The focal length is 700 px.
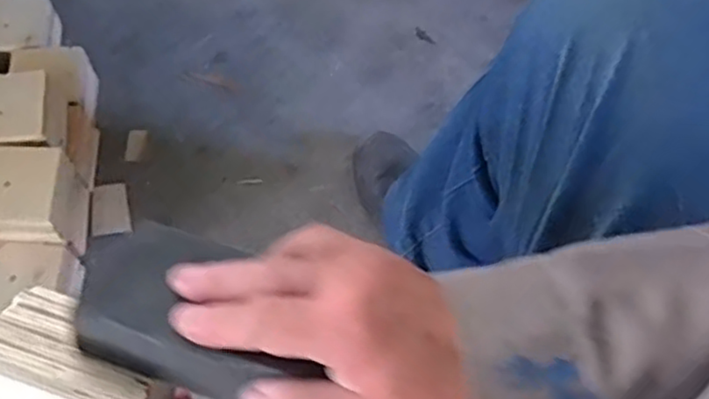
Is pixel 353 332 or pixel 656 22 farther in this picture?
pixel 656 22

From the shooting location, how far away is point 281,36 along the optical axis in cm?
104.2

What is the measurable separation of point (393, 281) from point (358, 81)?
728 mm

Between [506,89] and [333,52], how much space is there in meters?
0.553

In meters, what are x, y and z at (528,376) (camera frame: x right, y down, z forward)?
(0.074, 0.075, 0.296)

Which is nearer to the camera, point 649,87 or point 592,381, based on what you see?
point 592,381

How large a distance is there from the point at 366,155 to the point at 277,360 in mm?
579

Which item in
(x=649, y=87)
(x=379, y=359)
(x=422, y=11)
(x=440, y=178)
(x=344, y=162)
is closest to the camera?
(x=379, y=359)

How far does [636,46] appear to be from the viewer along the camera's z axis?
1.414ft

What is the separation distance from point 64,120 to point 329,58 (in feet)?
1.241

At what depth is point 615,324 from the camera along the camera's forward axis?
309 mm

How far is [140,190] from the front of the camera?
0.926 meters

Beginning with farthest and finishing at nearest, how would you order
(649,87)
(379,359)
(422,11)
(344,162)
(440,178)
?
(422,11)
(344,162)
(440,178)
(649,87)
(379,359)

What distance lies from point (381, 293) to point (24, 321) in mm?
194

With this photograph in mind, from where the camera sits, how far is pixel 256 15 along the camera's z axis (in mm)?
1054

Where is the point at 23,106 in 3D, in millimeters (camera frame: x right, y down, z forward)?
(-384, -108, 807)

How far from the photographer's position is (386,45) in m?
1.042

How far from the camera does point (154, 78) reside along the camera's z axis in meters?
1.011

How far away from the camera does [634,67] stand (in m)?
0.431

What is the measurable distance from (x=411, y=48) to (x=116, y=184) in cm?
46.4

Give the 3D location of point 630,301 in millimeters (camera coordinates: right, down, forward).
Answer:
(126, 46, 317)

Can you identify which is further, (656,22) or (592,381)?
(656,22)

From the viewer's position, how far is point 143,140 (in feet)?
3.166
